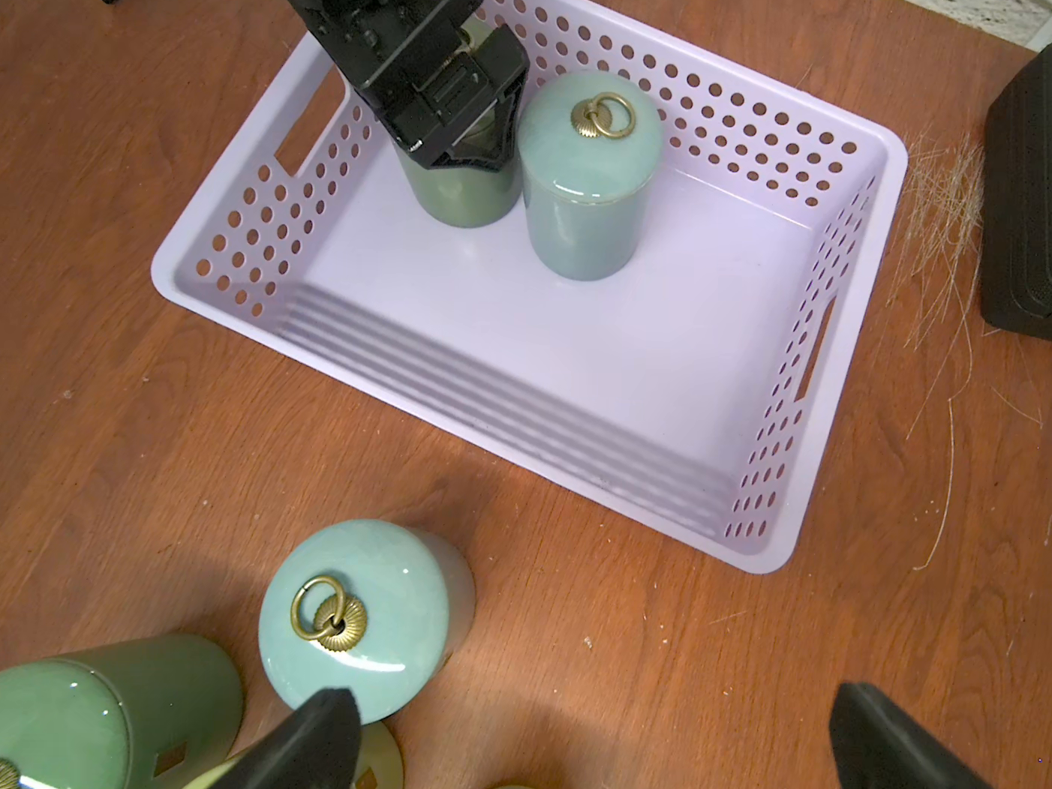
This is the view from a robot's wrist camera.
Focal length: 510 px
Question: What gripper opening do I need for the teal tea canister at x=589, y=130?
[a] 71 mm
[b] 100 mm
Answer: [a] 71 mm

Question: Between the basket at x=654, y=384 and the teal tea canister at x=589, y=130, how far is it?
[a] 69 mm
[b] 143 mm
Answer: [b] 143 mm

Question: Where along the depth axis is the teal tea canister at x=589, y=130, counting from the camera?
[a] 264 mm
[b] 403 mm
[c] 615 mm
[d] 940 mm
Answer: [a] 264 mm

